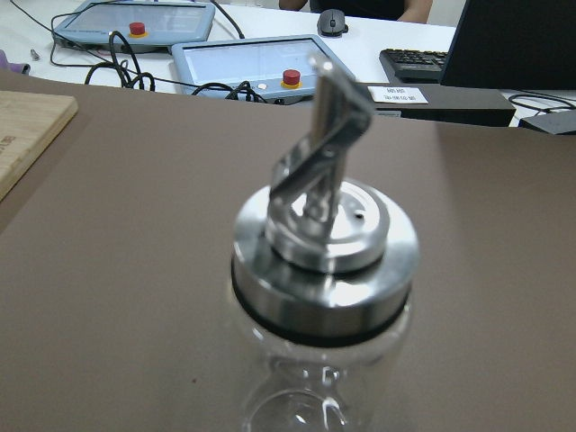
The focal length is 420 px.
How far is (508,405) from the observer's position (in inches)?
9.76

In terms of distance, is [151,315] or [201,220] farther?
[201,220]

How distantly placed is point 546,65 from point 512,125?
160 millimetres

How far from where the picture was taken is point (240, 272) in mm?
142

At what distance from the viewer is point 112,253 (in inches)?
12.39

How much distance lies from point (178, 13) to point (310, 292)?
94.7 centimetres

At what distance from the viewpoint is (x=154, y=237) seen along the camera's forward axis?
33.0 cm

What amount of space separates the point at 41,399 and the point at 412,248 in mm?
222

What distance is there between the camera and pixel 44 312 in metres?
0.274

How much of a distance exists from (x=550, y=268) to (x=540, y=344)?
0.256ft

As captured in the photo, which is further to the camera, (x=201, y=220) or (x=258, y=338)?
(x=201, y=220)

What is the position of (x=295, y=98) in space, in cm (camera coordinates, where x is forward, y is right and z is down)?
(69.4, 1.1, -19.4)

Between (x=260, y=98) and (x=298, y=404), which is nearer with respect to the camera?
(x=298, y=404)

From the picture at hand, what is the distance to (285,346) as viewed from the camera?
14.6 centimetres

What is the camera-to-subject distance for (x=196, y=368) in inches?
9.96

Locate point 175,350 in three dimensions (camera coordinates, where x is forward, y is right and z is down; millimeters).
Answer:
(260, -71, 85)

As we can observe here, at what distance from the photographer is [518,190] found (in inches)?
15.91

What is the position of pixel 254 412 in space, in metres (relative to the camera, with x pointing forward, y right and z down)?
(0.228, -0.019, 0.109)

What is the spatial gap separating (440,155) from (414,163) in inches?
1.43

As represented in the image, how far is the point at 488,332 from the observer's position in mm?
284

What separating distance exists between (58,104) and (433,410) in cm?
44.1

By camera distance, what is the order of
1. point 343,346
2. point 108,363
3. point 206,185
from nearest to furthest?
point 343,346, point 108,363, point 206,185

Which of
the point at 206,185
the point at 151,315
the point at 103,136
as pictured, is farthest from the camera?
the point at 103,136
